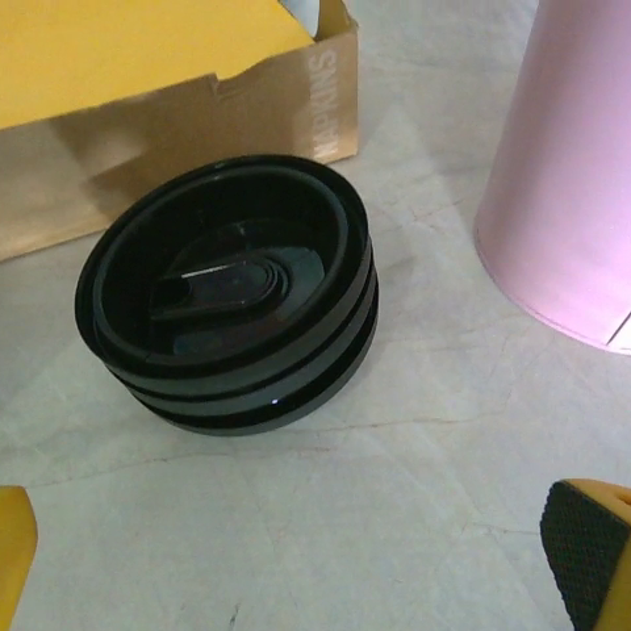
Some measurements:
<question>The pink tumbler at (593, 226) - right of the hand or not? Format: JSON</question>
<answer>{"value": true}</answer>
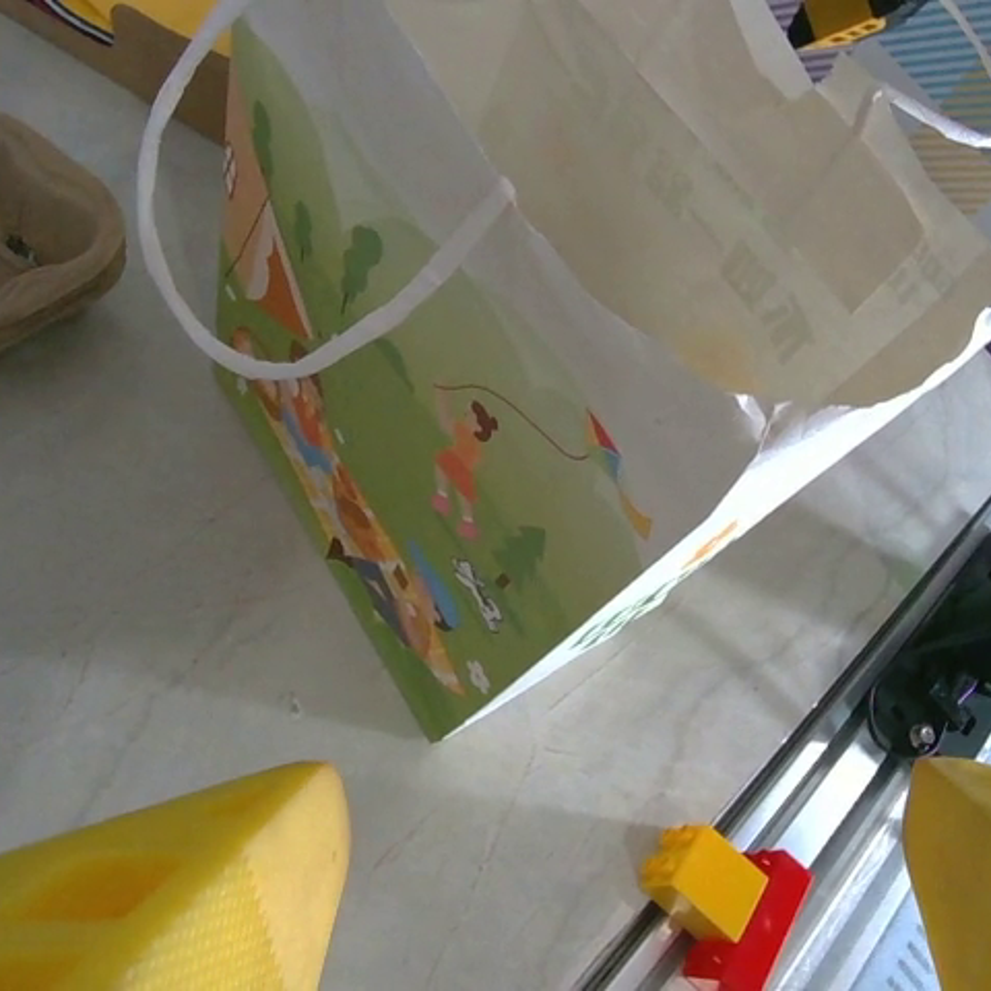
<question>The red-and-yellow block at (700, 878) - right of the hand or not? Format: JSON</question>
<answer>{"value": true}</answer>
